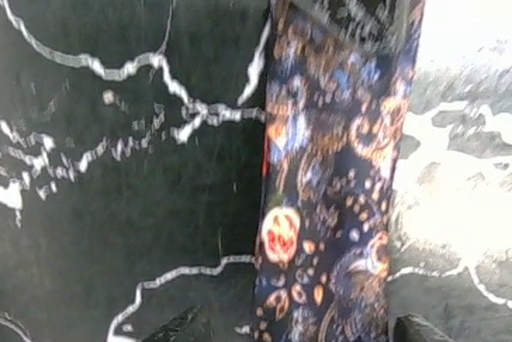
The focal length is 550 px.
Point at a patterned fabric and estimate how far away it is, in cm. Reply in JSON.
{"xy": [336, 102], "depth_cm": 13.4}
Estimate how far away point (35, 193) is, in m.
0.151
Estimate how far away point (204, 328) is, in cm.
13.8
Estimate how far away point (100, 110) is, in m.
0.144
